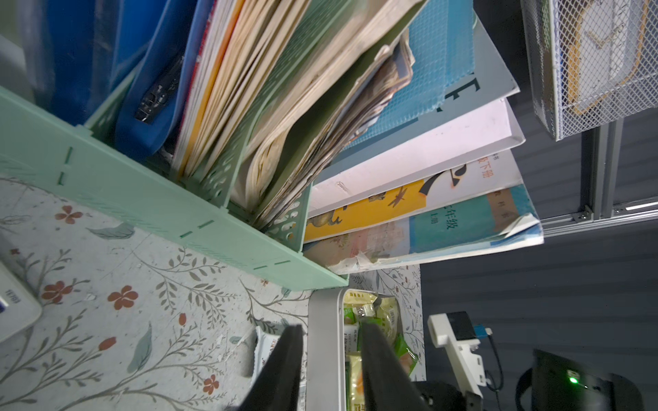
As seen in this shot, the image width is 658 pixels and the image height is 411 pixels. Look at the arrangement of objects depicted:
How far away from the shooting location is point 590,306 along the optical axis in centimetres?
51.5

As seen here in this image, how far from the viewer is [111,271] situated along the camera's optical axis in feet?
0.58

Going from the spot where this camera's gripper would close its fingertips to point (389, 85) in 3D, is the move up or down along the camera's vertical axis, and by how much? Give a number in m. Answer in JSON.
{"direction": "up", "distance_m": 0.109}

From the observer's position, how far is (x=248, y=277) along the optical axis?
0.879 ft

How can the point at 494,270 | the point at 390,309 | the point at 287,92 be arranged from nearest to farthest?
the point at 287,92 < the point at 390,309 < the point at 494,270

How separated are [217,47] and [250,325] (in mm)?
244

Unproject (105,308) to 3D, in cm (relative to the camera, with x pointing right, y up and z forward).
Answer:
(-16.5, -7.2, 17.0)

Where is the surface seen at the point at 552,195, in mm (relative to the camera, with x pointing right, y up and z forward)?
(576, 23, 590)

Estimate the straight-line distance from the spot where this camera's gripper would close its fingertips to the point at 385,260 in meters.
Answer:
0.13

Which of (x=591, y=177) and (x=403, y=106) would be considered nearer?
(x=403, y=106)

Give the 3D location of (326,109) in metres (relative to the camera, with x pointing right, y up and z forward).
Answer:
(-0.001, 0.060, 0.155)

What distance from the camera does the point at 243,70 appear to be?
0.14m

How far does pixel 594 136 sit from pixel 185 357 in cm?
74.5

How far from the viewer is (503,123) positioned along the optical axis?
18.1cm

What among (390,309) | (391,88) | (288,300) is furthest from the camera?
(390,309)

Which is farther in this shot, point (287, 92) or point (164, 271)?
point (164, 271)

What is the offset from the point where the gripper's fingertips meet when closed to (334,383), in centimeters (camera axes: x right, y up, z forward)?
(0.8, -14.3, 17.1)

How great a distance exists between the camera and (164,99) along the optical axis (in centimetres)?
21.4

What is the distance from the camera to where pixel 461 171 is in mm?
209

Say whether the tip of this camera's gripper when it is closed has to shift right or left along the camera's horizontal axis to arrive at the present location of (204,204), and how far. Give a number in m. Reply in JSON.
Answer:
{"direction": "left", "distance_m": 0.085}

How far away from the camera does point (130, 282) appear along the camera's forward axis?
18.5cm

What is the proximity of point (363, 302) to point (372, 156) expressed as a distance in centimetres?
21.9

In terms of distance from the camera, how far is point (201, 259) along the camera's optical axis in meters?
0.23

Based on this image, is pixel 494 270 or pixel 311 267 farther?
pixel 494 270

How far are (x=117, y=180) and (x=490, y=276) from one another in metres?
0.83

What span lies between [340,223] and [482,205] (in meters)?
0.14

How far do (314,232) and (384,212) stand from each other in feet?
0.32
